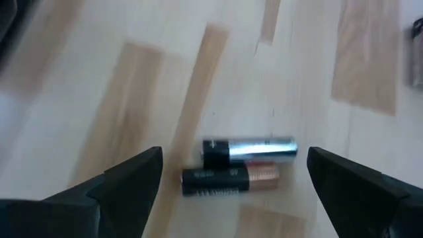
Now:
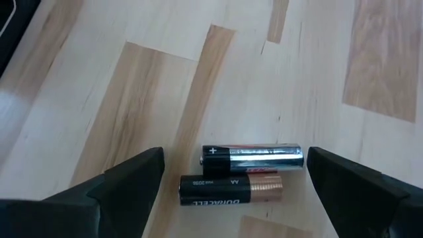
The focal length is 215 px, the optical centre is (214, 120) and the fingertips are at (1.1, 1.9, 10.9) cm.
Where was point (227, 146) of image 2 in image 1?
[225, 140]
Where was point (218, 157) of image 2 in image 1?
[218, 151]
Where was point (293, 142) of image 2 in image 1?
[287, 135]
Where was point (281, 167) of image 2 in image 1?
[277, 159]
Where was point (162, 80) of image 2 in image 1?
[161, 79]
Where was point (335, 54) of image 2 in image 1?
[323, 54]
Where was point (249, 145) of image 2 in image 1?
[246, 139]
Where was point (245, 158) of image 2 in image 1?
[243, 151]
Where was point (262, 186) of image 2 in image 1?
[259, 177]
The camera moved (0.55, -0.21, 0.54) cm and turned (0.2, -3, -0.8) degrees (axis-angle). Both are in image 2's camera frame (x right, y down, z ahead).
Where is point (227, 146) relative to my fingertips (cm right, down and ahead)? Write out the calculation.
Match in image 1: (225, 140)
Lens distortion: small
With the camera's turn undone = (225, 140) rotated by (-0.2, 3, 0.8) degrees = (236, 141)
Parallax in x = 236 - 227 = 9 px, too small to triangulate
Depth by eye ≈ 10.7 cm
Right of the camera = (x - centre x) · depth / focal length = (227 - 214) · 10.7 / 215 = 0.6 cm
Down from the camera = (y - centre y) · depth / focal length = (146 - 120) · 10.7 / 215 = 1.3 cm
Offset = (right, down, depth) - fingertips = (0.6, 1.3, 10.7) - (1.1, 1.9, 10.9) = (-0.5, -0.6, -0.2) cm
Between the fingers? yes
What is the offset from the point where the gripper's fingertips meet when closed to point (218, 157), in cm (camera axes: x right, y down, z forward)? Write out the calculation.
Match in image 1: (218, 151)
Lens distortion: small
With the camera's turn undone = (218, 151) rotated by (-0.2, 3, 0.8) degrees = (229, 152)
Parallax in x = 229 - 218 = 11 px
Pixels from centre = 229 - 214 = 15 px
Depth = (focal length · move right - pixels from centre · move ahead) / parallax = (215 · 0.55 - 15 · 0.54) / 11 = (118.25 - 8.1) / 11 = 110.15 / 11 = 10.0 cm
Right of the camera = (x - centre x) · depth / focal length = (218 - 214) · 10.0 / 215 = 0.2 cm
Down from the camera = (y - centre y) · depth / focal length = (157 - 120) · 10.0 / 215 = 1.7 cm
Offset = (right, down, depth) - fingertips = (0.2, 1.7, 10.0) - (1.1, 1.9, 10.9) = (-0.9, -0.2, -0.9) cm
Between the fingers? yes
